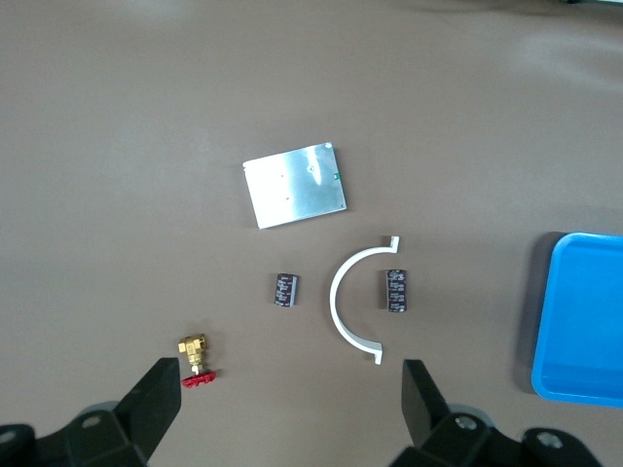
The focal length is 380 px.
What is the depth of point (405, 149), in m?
0.575
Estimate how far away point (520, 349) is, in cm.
60.2
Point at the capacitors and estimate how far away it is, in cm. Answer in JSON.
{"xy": [284, 288], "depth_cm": 56.6}
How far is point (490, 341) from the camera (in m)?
0.601
